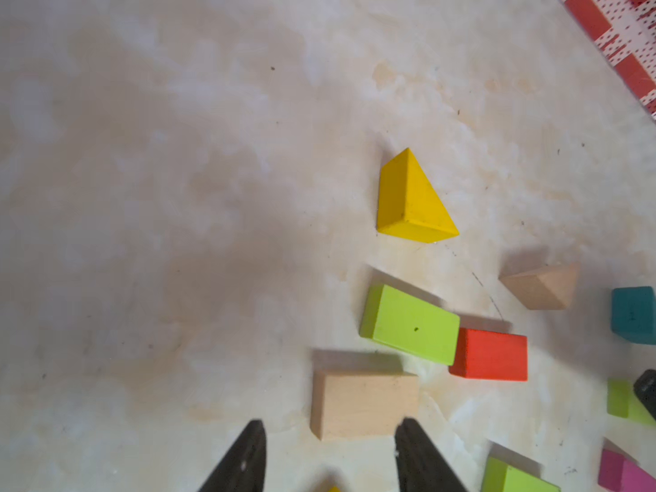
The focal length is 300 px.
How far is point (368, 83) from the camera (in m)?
0.20
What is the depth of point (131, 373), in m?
0.13
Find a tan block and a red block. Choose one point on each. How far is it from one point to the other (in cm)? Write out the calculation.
Tan block: pixel (362, 402), depth: about 15.7 cm
Red block: pixel (491, 355), depth: about 19.8 cm
Offset across the image: about 8.9 cm
Depth offset = 19.8 - 15.7 = 4.1 cm
Total distance = sqrt(offset across the image^2 + depth offset^2) = sqrt(8.9^2 + 4.1^2) = 9.8 cm
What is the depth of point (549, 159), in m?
0.28
